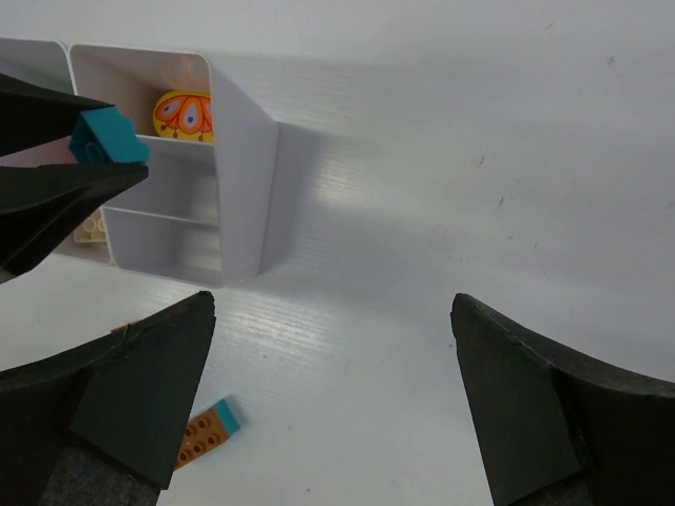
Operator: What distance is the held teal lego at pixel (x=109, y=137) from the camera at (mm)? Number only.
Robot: 203
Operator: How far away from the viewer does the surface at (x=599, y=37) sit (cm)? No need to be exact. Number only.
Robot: 31
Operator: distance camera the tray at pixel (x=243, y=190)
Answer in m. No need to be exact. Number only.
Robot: 0.31
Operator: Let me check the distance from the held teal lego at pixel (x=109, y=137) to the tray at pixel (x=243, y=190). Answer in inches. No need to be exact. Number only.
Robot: 4
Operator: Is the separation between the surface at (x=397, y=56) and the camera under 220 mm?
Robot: No
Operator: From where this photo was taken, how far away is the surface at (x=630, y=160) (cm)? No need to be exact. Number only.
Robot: 31
